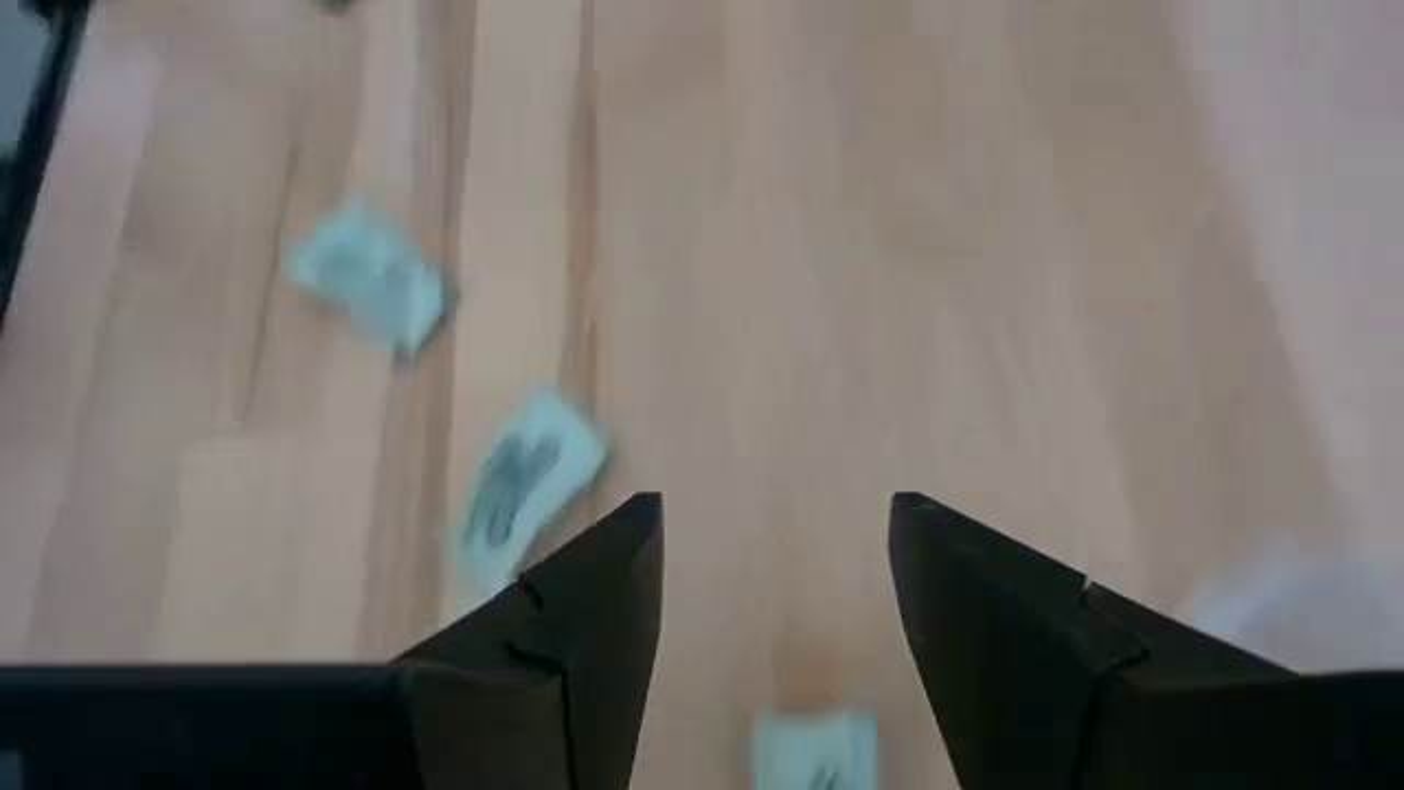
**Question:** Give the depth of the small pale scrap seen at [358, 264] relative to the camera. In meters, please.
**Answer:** 0.235

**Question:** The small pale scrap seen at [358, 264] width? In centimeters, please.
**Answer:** 3.2

